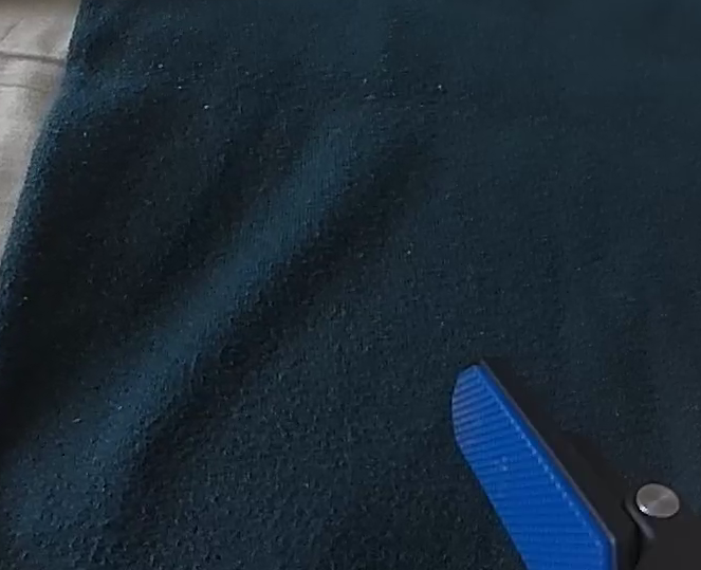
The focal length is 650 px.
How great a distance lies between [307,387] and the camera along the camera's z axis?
0.20 m

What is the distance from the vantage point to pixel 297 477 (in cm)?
18.7

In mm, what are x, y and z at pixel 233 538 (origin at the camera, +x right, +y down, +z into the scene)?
(-30, 73, 175)

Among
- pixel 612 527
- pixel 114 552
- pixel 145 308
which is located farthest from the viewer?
pixel 145 308

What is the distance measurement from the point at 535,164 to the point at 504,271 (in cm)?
6.1

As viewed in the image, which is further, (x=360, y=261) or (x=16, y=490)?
(x=360, y=261)

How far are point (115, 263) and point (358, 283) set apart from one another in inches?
3.28

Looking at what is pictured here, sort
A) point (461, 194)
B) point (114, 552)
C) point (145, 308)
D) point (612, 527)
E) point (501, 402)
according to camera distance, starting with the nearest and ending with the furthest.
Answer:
point (612, 527), point (501, 402), point (114, 552), point (145, 308), point (461, 194)

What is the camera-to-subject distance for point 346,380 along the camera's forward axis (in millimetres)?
206

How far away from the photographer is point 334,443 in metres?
0.20

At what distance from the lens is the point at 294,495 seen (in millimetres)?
185

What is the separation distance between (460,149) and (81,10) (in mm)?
185

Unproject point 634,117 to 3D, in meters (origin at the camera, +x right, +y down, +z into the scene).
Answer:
(0.148, -0.076, 0.302)

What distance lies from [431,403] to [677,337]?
10.8 centimetres

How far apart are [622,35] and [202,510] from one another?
332 mm

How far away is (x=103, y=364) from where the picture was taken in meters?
0.19

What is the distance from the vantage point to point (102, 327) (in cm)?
19.8

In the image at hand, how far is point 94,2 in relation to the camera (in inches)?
10.58

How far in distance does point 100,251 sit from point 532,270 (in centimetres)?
15.7

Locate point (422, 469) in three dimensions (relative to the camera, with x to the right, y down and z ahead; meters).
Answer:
(0.024, 0.056, 0.195)

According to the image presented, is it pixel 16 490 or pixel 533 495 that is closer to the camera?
pixel 533 495

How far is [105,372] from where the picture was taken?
193mm

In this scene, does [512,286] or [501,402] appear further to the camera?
[512,286]
